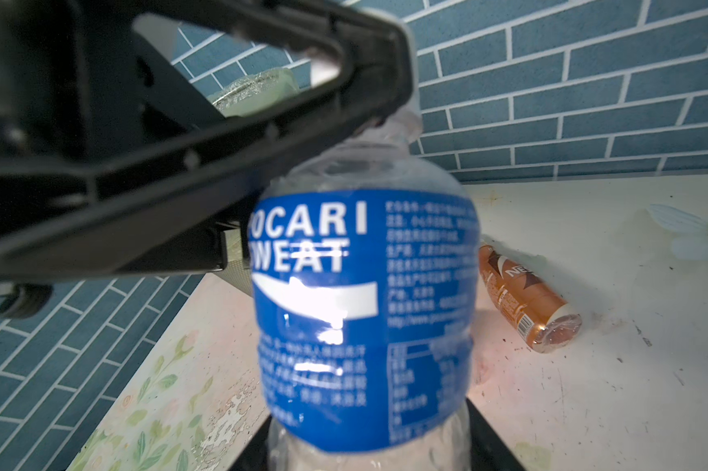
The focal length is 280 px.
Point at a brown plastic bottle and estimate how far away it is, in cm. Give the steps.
Position in the image: (546, 321)
Opposite edges: (503, 314), (539, 278)
Apparent size = √((539 - 503)² + (314 - 278)²) = 51 px
Actual size ≈ 5.4 cm
Distance from the camera = focal length × actual size / apparent size = 280 × 5.4 / 51 = 29.6 cm
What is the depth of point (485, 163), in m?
0.499
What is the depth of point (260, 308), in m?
0.063
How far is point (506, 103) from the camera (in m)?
0.406
